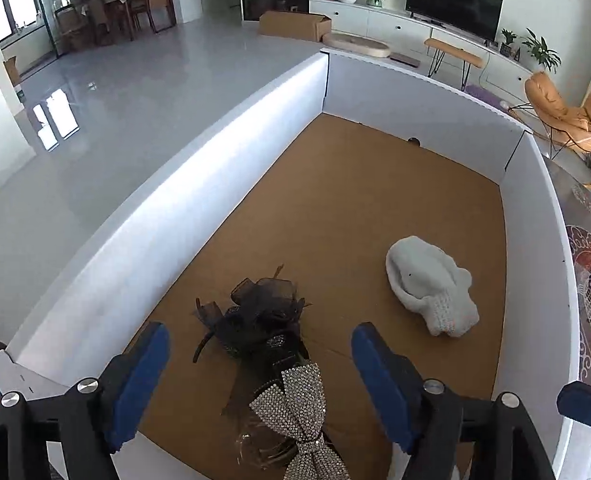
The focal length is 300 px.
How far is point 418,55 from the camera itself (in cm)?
213.7

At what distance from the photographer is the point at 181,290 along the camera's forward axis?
21.6 centimetres

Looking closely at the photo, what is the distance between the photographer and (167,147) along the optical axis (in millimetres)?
1282

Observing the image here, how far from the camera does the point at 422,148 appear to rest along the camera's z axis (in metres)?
0.354

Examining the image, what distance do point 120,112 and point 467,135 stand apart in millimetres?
1926

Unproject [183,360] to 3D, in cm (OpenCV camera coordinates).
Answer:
(-7.6, 8.4, 18.2)

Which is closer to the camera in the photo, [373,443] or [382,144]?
[373,443]

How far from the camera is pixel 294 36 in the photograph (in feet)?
7.480

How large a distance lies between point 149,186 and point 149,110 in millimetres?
1719

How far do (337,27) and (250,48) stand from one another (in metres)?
0.917

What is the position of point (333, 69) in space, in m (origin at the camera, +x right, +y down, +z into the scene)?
(0.055, -0.220, 0.336)

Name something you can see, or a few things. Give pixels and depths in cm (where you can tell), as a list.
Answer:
- container (188, 185): 20.5 cm
- orange lounge chair (575, 119)
- television (451, 8)
- cardboard box (293, 24): 219.1 cm
- rhinestone bow (307, 425): 10.5 cm
- glossy grey tiled floor (150, 76): 186.7 cm

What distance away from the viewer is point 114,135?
1.364 metres

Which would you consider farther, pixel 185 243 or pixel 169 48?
pixel 169 48

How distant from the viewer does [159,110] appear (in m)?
1.509

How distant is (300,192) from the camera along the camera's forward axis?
0.290 meters

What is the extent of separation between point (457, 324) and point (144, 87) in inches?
89.74

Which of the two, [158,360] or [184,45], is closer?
[158,360]
